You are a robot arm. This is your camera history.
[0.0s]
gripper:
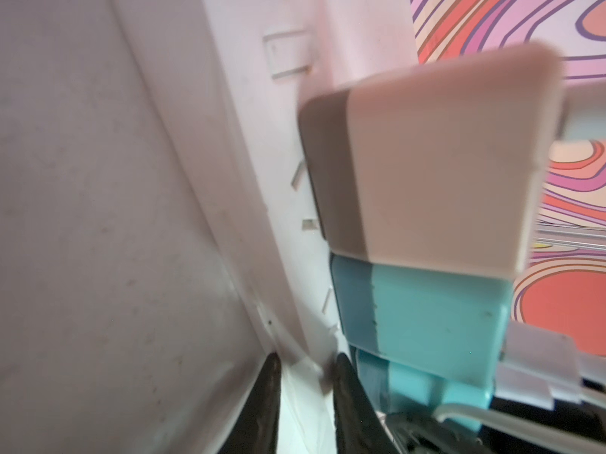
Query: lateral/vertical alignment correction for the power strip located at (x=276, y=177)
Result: Just 0.3 inches left and 2.7 inches up.
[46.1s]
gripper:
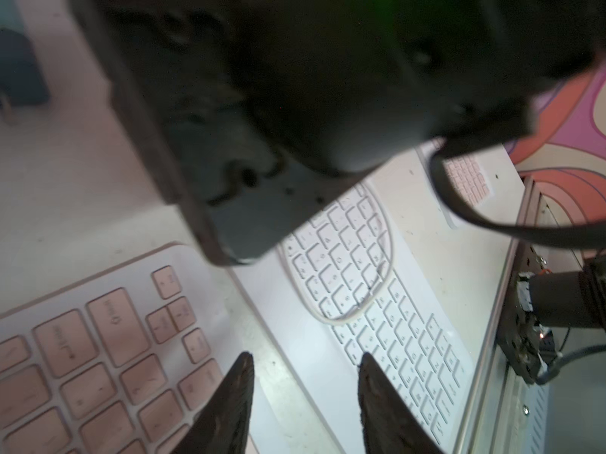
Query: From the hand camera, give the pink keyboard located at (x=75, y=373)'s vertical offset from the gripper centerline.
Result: Shift 0.3 inches down to line up.
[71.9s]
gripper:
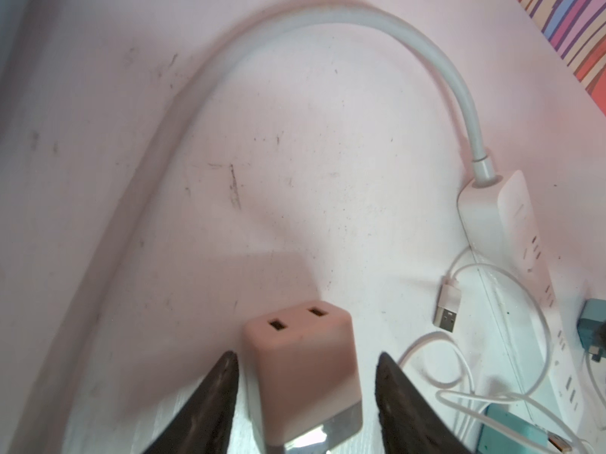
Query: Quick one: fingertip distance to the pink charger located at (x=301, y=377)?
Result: The fingertips are 0.2 inches from the pink charger located at (x=301, y=377).
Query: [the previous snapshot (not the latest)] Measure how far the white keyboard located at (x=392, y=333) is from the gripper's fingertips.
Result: I'd put it at 5.0 inches.
